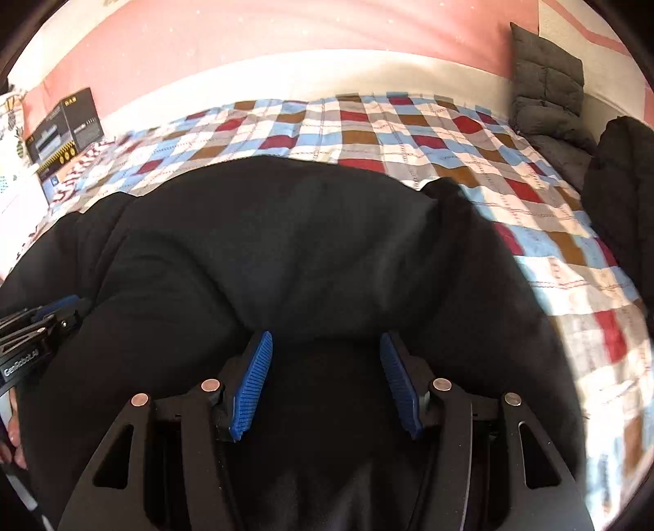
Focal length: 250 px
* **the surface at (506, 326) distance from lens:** 96 mm.
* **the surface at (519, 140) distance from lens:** 490 mm.
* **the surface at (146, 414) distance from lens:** 53 mm.
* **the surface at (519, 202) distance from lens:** 294 mm.
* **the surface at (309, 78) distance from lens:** 565 mm.
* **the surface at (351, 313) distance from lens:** 122 mm.
